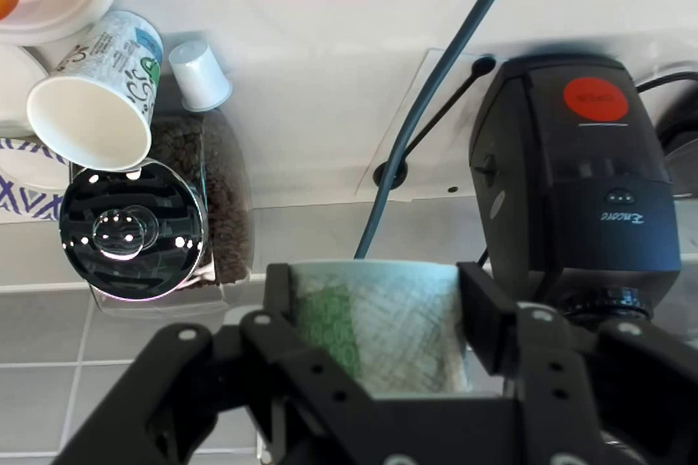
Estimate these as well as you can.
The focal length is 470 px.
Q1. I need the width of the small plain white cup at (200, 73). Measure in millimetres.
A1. ~40 mm

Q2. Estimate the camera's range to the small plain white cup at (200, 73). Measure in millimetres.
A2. ~412 mm

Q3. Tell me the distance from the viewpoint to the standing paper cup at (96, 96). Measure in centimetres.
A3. ~34.2 cm

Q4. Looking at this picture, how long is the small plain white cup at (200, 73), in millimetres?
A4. ~61 mm

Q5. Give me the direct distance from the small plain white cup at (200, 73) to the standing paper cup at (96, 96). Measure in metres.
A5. ~0.102 m

